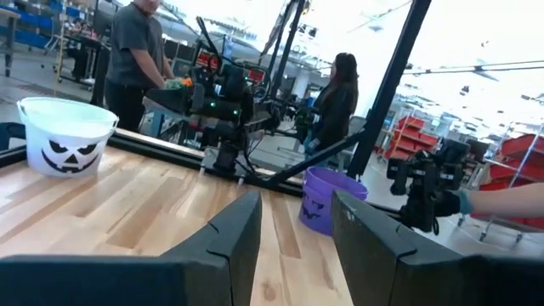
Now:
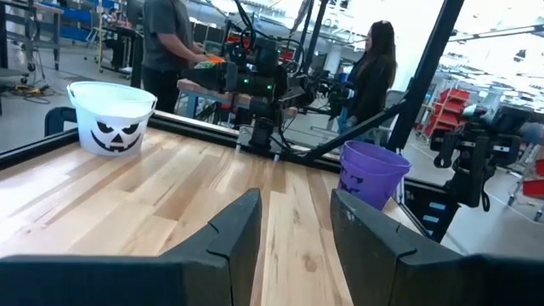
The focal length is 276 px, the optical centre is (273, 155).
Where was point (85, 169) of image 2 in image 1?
[31, 191]
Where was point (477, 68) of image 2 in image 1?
[429, 99]
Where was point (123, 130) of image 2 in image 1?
[79, 150]
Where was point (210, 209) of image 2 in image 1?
[169, 235]
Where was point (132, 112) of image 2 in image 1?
[90, 132]
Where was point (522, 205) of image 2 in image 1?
[469, 226]
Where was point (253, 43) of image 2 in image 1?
[220, 69]
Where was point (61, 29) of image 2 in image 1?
[17, 34]
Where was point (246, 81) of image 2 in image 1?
[212, 104]
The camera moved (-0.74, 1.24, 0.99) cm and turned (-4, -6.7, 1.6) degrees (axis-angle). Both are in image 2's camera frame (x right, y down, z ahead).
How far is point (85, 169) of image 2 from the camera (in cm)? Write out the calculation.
Same point in image 1: (31, 191)
Lens distortion: small
With the camera's turn undone = (31, 191) rotated by (4, 6.7, -1.6) degrees = (85, 175)
Parallax in y = 175 - 169 = 6 px, too small to triangulate
Depth ≈ 47.1 cm
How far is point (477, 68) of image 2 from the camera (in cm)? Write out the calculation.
Same point in image 1: (429, 99)
Lens distortion: small
With the camera's turn undone = (429, 99) rotated by (4, 6.7, -1.6) degrees = (476, 68)
Parallax in x = 476 - 477 = -1 px, too small to triangulate
Depth ≈ 424.6 cm
